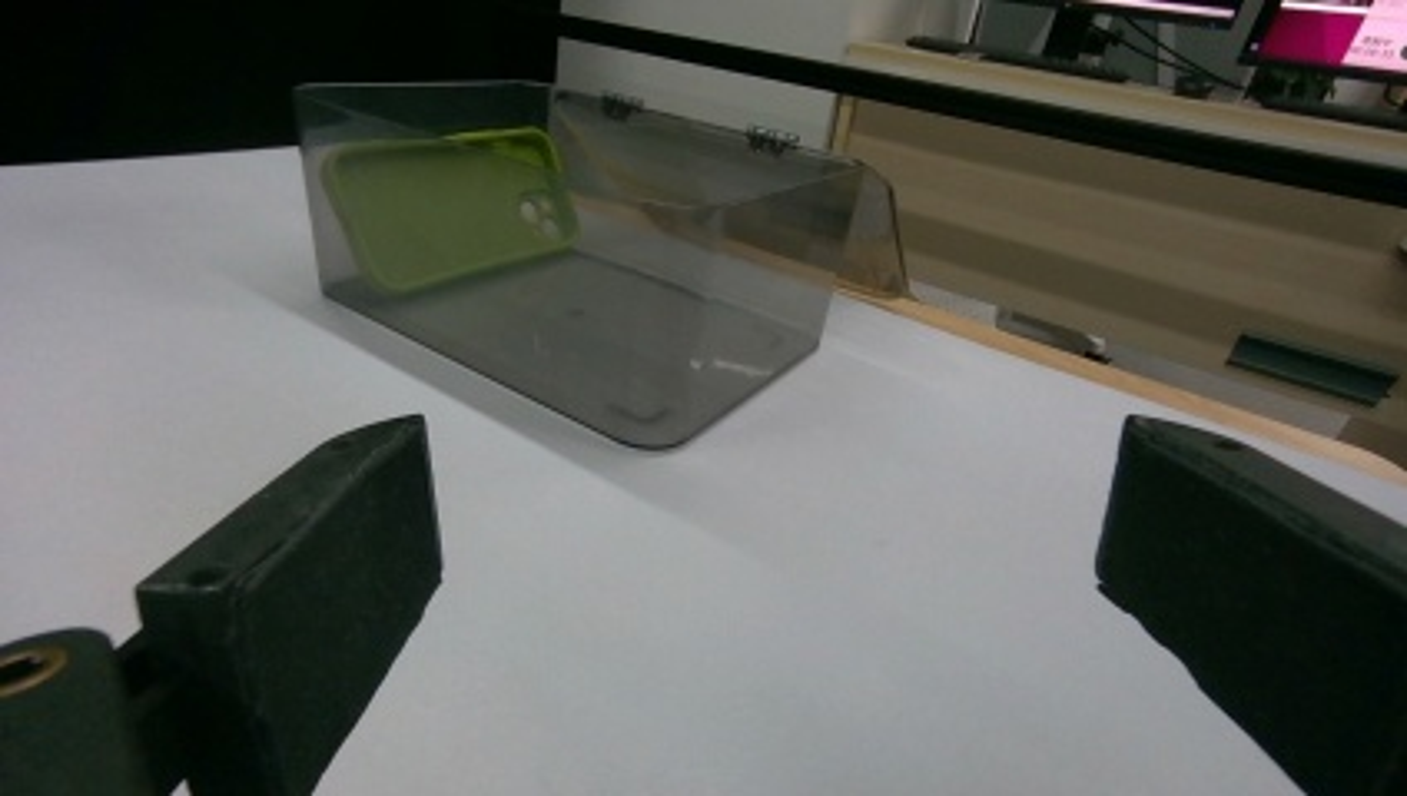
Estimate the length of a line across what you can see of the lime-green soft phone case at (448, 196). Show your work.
Actual size ~ 5.4 cm
Endpoints: (433, 139), (470, 274)
Size in pixels = sqrt((470 - 433)**2 + (274 - 139)**2) = 140 px
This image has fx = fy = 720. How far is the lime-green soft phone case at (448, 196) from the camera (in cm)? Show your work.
Distance from the camera = focal length * actual size / size in pixels = 720 * 5.4 / 140 = 27.8 cm
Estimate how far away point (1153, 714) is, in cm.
20.5
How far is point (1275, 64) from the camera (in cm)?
134.0
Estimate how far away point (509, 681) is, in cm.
18.6
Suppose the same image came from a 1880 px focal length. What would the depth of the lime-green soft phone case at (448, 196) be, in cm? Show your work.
Distance from the camera = focal length * actual size / size in pixels = 1880 * 5.4 / 140 = 72.5 cm
